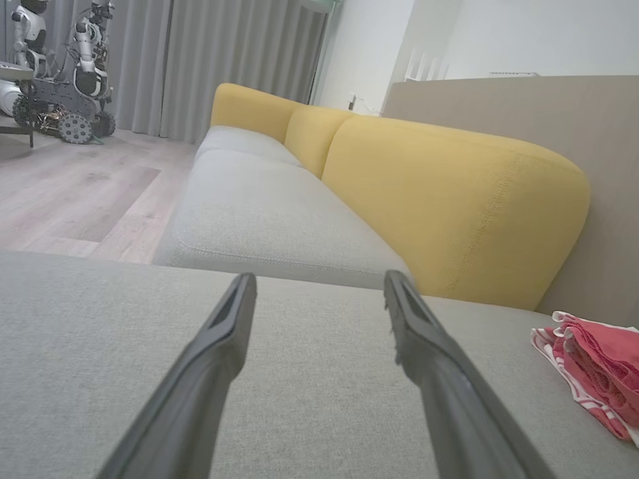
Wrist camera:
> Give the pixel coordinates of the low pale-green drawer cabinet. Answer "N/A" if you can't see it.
N/A
